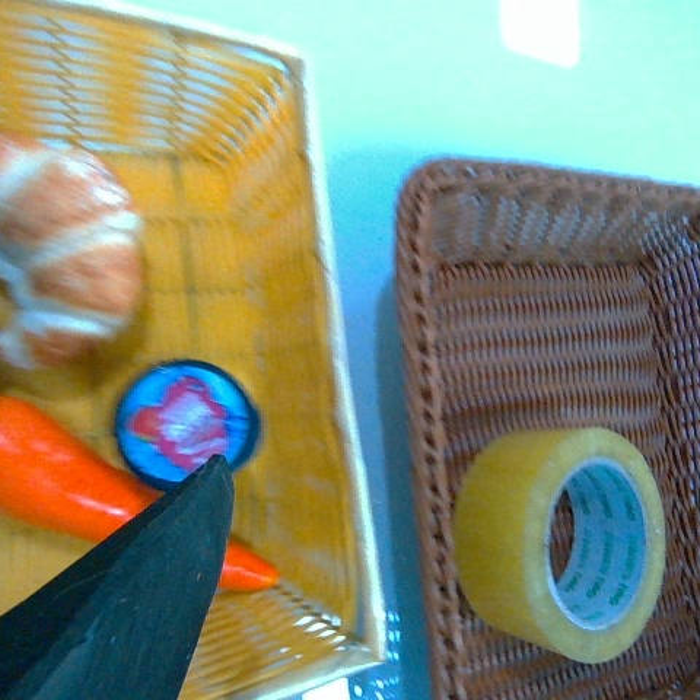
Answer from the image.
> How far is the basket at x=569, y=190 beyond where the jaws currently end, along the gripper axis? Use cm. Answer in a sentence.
To be level with the basket at x=569, y=190, the gripper must still advance 25.0 centimeters.
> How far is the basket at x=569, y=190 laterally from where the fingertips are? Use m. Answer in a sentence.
The lateral shift required before the jaws line up with the basket at x=569, y=190 is 0.082 meters right.
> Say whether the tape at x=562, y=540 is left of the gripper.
no
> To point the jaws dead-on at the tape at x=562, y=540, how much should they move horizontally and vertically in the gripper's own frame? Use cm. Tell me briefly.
Go 8.3 centimeters right and 19.7 centimeters down.
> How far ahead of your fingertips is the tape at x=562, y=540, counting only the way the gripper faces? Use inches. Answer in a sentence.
The approach depth from the fingertips to the tape at x=562, y=540 is about 6.6 inches.
